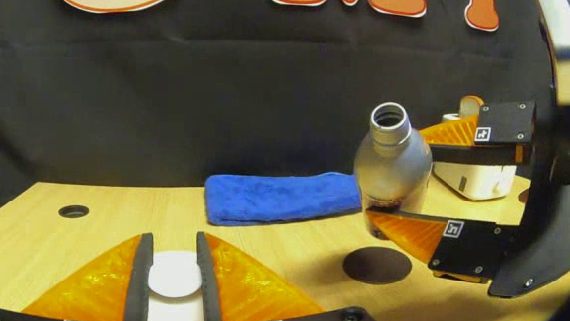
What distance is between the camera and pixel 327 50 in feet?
1.926

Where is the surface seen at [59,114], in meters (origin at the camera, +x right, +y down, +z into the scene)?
(-0.445, -0.094, 0.519)

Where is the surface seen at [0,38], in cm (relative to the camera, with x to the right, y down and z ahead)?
(-53.2, -25.6, 38.8)

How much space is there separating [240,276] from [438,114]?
29.05 inches

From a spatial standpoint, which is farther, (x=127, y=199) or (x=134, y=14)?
(x=127, y=199)

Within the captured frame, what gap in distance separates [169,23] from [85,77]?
8.13 inches

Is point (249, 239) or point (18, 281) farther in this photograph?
point (249, 239)

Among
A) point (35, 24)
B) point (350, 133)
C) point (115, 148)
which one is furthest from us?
point (350, 133)

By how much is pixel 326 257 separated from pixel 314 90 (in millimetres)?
357

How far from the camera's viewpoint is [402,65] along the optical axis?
634mm

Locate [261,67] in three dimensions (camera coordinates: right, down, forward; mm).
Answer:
(-40, -195, 578)

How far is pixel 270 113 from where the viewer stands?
0.624 metres

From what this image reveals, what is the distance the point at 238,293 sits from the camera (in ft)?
0.333

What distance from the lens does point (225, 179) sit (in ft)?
2.148

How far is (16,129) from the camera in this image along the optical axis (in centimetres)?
48.7

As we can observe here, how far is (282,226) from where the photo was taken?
533mm

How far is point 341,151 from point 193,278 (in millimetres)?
610

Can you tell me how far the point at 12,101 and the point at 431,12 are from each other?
0.932m

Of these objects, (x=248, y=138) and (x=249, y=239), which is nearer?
(x=249, y=239)

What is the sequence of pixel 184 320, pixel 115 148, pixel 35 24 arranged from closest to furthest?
pixel 184 320 → pixel 35 24 → pixel 115 148

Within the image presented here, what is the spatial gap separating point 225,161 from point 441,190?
488 mm

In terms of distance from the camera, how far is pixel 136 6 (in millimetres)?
473

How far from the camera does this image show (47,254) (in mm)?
341
